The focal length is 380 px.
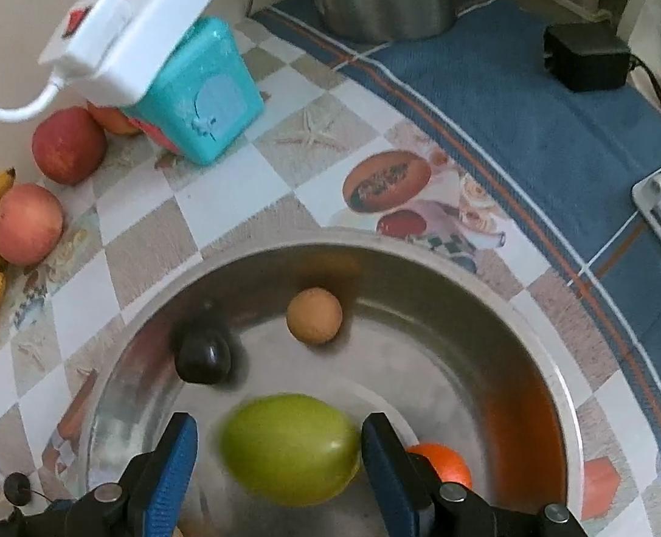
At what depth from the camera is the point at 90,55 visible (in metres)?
0.133

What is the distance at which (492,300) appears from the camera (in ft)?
0.447

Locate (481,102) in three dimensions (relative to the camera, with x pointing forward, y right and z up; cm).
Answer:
(22.0, 10.4, 11.4)

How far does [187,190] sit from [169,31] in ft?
0.373

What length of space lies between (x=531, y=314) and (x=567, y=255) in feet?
0.136

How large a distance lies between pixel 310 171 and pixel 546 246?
14.1cm

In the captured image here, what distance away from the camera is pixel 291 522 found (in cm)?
14.4

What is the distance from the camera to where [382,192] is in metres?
0.205

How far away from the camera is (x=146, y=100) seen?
0.592 feet

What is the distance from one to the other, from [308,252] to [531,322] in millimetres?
110

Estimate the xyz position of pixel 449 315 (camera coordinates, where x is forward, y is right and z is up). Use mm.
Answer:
(151, 51, -18)

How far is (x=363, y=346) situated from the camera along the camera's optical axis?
17.2 centimetres

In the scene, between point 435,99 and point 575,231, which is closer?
point 575,231

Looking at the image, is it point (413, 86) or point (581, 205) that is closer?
point (581, 205)

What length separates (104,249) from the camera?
0.241 meters

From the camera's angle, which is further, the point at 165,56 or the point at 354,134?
the point at 354,134

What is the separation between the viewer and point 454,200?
0.193 m

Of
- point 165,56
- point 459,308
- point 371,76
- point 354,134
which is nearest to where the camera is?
point 459,308

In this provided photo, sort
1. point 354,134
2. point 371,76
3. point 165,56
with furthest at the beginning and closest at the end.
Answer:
point 371,76 > point 354,134 > point 165,56

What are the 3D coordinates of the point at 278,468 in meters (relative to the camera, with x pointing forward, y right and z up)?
(0.096, -0.014, -0.057)

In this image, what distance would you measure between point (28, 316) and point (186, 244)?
0.172 m

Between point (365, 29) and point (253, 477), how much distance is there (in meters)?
0.321

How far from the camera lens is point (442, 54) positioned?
24.9 cm
